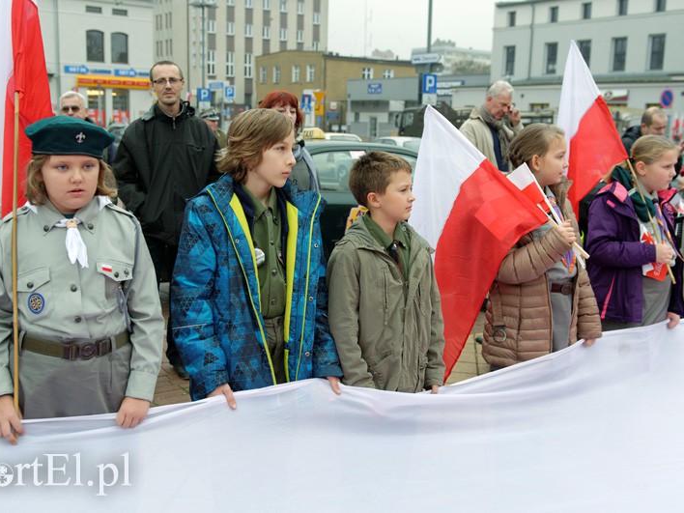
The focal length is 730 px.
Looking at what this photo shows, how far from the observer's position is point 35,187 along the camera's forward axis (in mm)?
2547

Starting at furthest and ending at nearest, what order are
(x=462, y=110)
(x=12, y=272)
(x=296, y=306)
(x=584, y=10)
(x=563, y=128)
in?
1. (x=584, y=10)
2. (x=462, y=110)
3. (x=563, y=128)
4. (x=296, y=306)
5. (x=12, y=272)

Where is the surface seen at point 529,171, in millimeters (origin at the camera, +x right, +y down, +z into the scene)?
(940, -426, 3682)

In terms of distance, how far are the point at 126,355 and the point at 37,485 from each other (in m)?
0.53

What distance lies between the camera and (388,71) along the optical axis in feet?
262

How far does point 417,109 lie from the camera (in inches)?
1054

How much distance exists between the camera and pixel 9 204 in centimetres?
288

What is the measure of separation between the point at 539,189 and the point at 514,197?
0.13 m

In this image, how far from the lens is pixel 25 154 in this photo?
294 centimetres

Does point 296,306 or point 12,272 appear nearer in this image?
point 12,272

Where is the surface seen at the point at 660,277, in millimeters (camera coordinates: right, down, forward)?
(1824, 122, 4230)

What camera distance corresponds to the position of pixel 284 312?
2.96 meters

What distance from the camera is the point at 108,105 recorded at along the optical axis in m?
49.6

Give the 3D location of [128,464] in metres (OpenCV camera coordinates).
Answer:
(-0.77, 0.75, 2.63)

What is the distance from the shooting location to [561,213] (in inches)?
156

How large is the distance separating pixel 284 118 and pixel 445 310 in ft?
4.66

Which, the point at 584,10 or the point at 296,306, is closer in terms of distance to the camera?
the point at 296,306

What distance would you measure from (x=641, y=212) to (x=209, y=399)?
110 inches

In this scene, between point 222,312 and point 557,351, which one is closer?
point 222,312

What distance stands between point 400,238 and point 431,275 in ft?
0.71

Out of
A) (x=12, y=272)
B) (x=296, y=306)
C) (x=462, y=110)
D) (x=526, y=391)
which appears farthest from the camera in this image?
(x=462, y=110)

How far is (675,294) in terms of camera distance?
14.3ft

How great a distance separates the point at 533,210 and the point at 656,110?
6167mm
